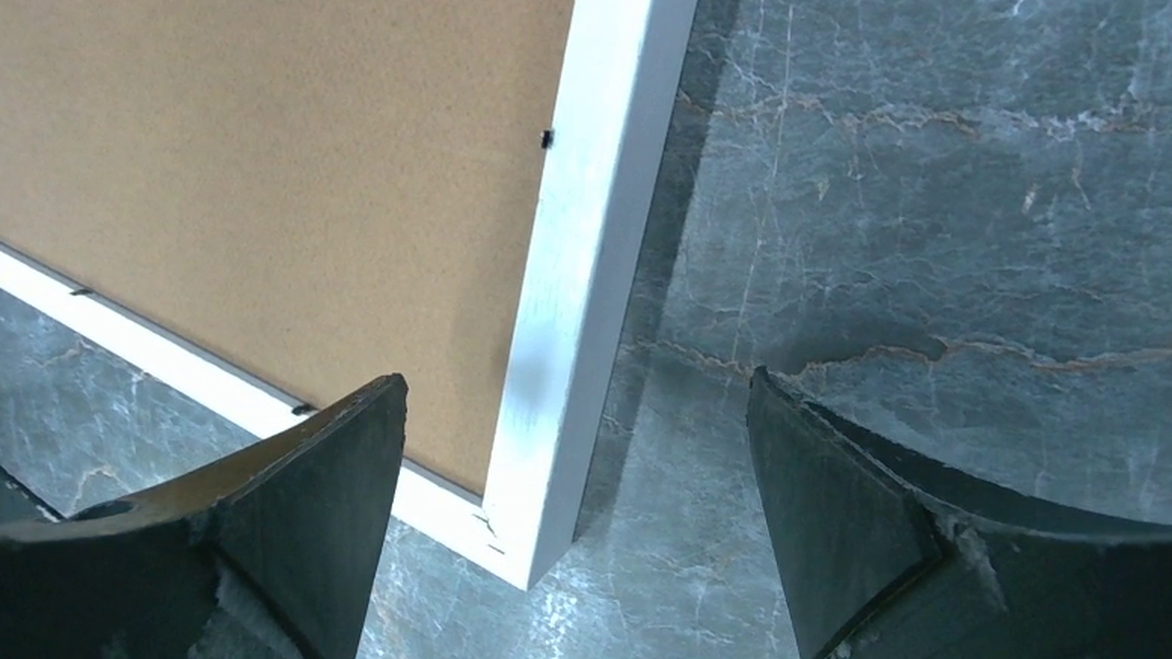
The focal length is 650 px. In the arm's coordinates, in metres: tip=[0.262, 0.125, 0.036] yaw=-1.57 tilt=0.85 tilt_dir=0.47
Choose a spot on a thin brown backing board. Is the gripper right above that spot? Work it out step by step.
Thin brown backing board: at (245, 122)
Where the gripper would land: (603, 373)
Gap right in the picture ≈ -0.122 m
Gap up in the picture ≈ 0.067 m
Picture right, in the arm's axes = (cos(yaw), sin(yaw)) = (cos(-1.57), sin(-1.57)) = (0.001, -1.000)
Picture up, in the arm's axes = (-sin(yaw), cos(yaw)) = (1.000, 0.001)
Move = gap right × picture right + gap up × picture up = -0.122 × (0.001, -1.000) + 0.067 × (1.000, 0.001) = (0.067, 0.122) m
Goal = tip + move = (0.262, 0.125) + (0.067, 0.122) = (0.329, 0.247) m
Distance to move = √(0.067² + 0.122²) = 0.139 m
Lined up (within 0.02 m)? 0.139 ≥ 0.02, so no
